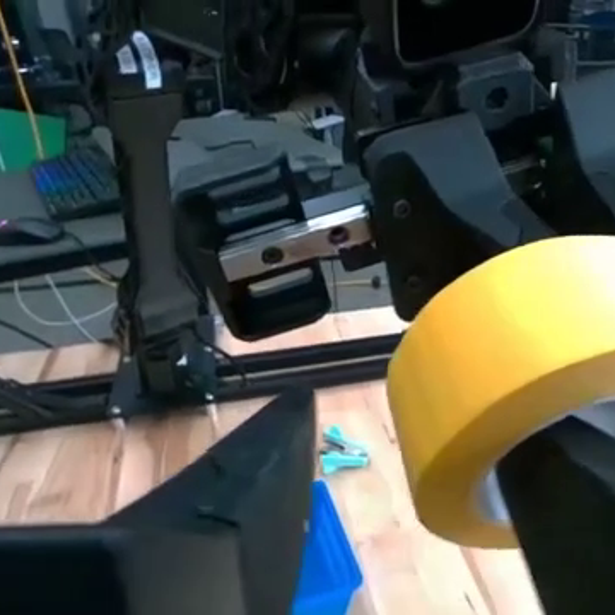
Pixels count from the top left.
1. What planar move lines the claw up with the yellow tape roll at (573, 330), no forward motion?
Right by 21 millimeters and up by 25 millimeters.
